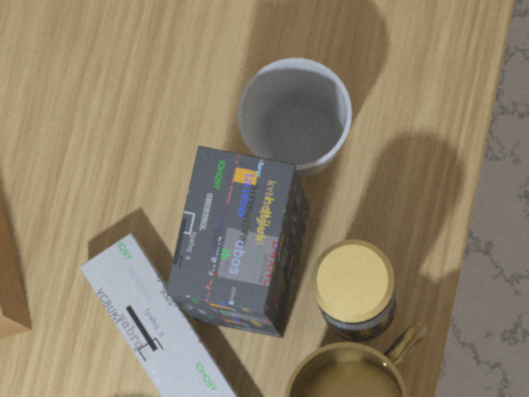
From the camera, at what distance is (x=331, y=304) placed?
1111 millimetres

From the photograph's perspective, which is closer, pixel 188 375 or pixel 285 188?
pixel 285 188

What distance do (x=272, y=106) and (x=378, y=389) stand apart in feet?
0.701

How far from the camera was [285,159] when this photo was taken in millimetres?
1263

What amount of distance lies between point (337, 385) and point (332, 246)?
14.9 cm

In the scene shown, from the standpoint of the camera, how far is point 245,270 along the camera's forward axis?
109.2 cm

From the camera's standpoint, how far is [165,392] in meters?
1.206

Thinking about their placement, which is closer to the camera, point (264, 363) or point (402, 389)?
point (402, 389)

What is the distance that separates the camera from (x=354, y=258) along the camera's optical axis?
43.88 inches

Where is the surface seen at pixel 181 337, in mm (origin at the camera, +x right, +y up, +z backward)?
(-57, -96, -1212)

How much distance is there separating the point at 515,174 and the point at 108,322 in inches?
29.04

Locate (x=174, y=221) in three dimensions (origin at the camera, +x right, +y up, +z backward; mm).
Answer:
(-65, -16, -1266)

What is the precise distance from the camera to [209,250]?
109.7 cm

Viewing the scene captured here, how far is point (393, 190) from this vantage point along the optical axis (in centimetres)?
125.6

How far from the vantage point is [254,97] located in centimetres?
121.2

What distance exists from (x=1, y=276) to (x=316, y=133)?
0.813ft

